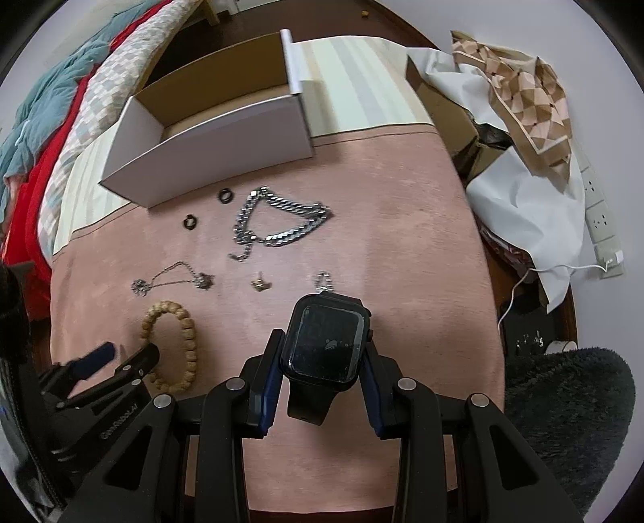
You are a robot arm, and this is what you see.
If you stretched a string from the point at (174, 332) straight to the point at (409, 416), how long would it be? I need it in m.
Approximately 0.192 m
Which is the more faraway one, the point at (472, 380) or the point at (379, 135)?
The point at (379, 135)
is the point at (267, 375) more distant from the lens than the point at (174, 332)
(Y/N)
N
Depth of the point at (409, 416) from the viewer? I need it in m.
Approximately 0.061 m
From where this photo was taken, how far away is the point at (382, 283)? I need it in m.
Approximately 0.168 m
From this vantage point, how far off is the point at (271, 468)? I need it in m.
Approximately 0.153 m
